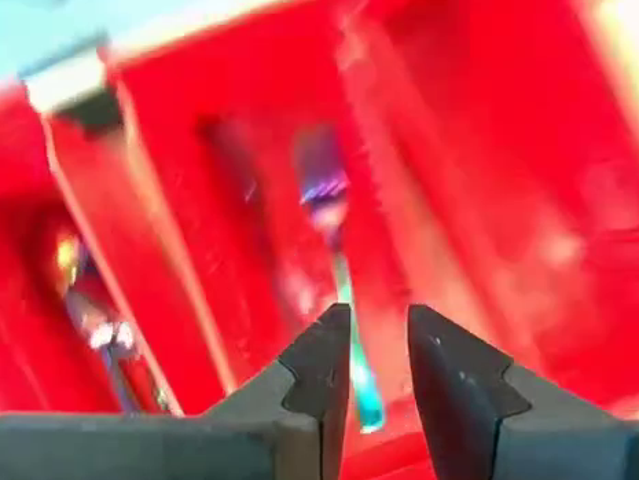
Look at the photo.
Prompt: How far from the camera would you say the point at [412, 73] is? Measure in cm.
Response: 30.3 centimeters

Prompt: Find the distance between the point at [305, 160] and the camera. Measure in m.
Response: 0.304 meters

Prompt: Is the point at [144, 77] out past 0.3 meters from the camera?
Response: no

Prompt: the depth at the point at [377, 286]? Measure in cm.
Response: 30.5 centimeters

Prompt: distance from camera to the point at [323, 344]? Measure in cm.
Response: 7.8 centimeters

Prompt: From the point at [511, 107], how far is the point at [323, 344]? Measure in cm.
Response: 26.0 centimeters

